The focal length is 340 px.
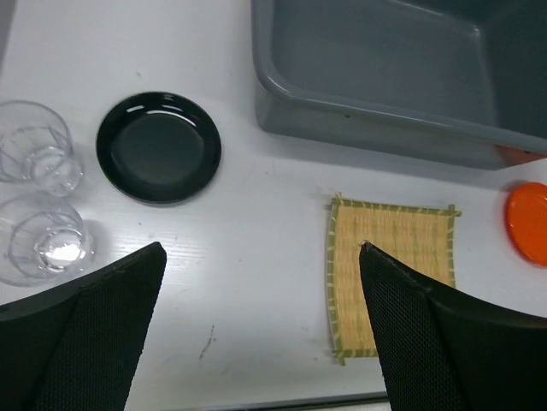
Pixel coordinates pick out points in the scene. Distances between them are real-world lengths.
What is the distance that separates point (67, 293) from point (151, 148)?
0.36 m

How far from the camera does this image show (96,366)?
0.301 feet

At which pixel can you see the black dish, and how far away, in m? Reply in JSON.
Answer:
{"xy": [158, 147], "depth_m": 0.426}

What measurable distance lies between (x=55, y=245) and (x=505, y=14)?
813 mm

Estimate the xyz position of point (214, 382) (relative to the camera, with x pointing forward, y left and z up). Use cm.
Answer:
(38.9, 6.9, -20.2)

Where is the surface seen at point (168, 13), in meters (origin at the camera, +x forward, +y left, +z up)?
(0.476, 0.150, 0.279)

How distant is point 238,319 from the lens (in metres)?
0.41

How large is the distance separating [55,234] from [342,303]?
0.36 m

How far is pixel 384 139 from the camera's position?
467 mm

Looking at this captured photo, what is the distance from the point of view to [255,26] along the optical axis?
0.35 metres

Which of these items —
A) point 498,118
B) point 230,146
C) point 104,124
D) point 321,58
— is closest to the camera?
point 104,124

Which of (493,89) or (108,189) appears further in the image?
(493,89)

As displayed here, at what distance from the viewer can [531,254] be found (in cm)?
55.8

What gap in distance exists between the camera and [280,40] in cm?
51.4

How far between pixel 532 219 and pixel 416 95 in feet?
0.97

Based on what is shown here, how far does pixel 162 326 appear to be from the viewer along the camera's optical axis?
38.6cm

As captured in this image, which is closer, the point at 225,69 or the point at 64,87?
the point at 64,87

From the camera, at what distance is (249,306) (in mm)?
419
